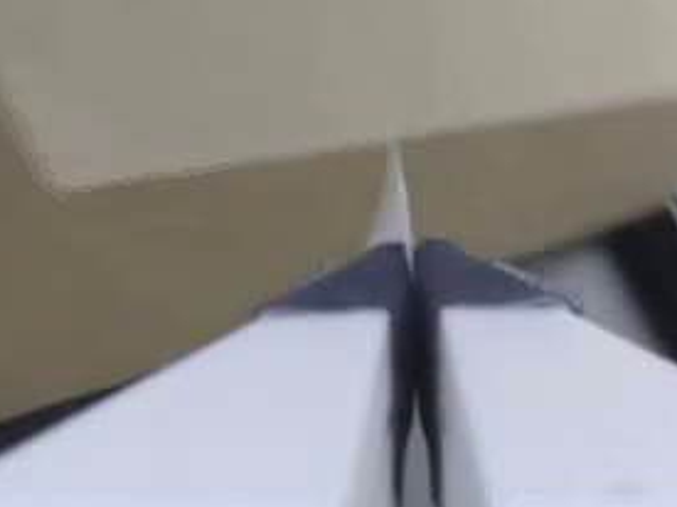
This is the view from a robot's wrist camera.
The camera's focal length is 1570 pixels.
Operator: Under 30 centimetres from the camera, pixel column 141, row 220? Yes or no?
Robot: yes
Operator: Under 20 centimetres from the camera, pixel column 205, row 171? Yes or no?
Robot: no
Operator: Under 41 centimetres from the camera, pixel column 67, row 158? Yes or no?
Robot: yes
Operator: Under 20 centimetres from the camera, pixel column 363, row 180? Yes or no?
Robot: no
Operator: Under 20 centimetres from the camera, pixel column 203, row 262? Yes or no?
Robot: no
Operator: Under 37 centimetres from the camera, pixel column 57, row 55? Yes or no?
Robot: yes
Operator: How far off is pixel column 577, row 23 from whoever took this picture?
Robot: 36.1 centimetres
